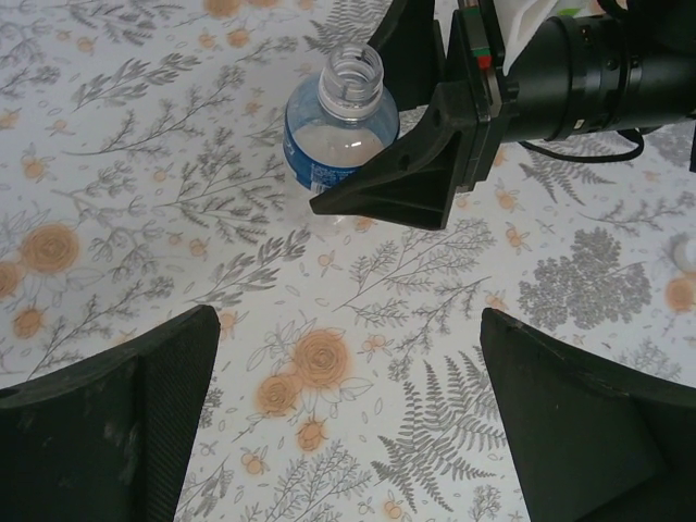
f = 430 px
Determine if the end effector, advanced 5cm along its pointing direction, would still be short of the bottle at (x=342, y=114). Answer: Yes.
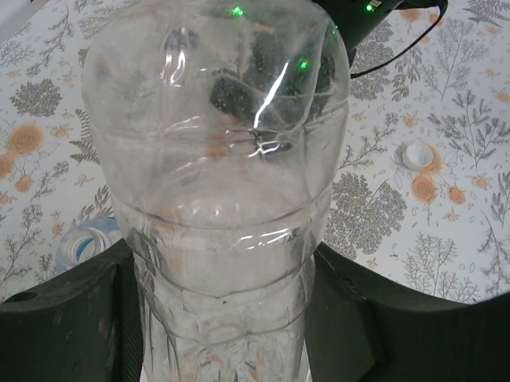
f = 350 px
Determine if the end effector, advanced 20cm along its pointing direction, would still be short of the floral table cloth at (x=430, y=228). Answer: No.
